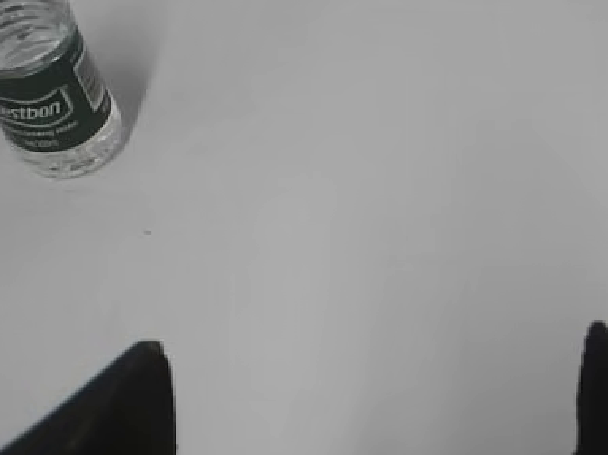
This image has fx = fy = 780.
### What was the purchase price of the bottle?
The photo cannot tell.

### Which direction and how far sideways to align the fingertips with the bottle at (x=32, y=70) in m? Count right as positive.
-0.153

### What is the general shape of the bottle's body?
The bottle's body is roughly cylindrical.

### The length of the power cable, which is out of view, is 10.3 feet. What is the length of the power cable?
10.3 feet.

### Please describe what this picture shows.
A clear bottle with a dark label stands at the upper left of a plain, pale surface, with dark gripper fingers visible at the lower corners.

### How far forward is the bottle at (x=32, y=70), measured from the fingertips along where the gripper points in m?
0.262

